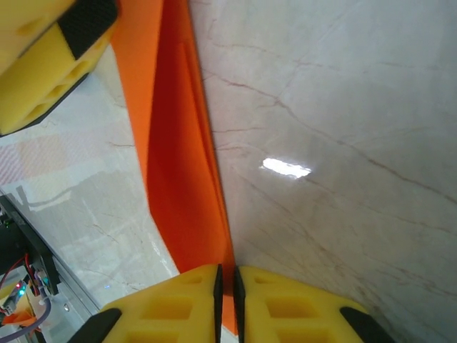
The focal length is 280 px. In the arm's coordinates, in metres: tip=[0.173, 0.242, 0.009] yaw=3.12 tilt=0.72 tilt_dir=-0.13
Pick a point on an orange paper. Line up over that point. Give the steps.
Orange paper: at (179, 179)
Spot straight below the gripper: (229, 278)
Gap right in the picture ~ -0.022 m
Gap up in the picture ~ 0.031 m
Picture right, in the arm's axes = (cos(yaw), sin(yaw)) = (cos(3.12), sin(3.12)) = (-1.000, 0.022)
Picture up, in the arm's axes = (-sin(yaw), cos(yaw)) = (-0.022, -1.000)
Move = gap right * picture right + gap up * picture up = -0.022 * (-1.000, 0.022) + 0.031 * (-0.022, -1.000) = (0.021, -0.031) m
Target = tip + move = (0.173, 0.242) + (0.021, -0.031) = (0.194, 0.211) m
Length of the move = sqrt(0.021**2 + (-0.031)**2) = 0.037 m
Lined up before the move (within 0.02 m)? 0.037 >= 0.02, so no
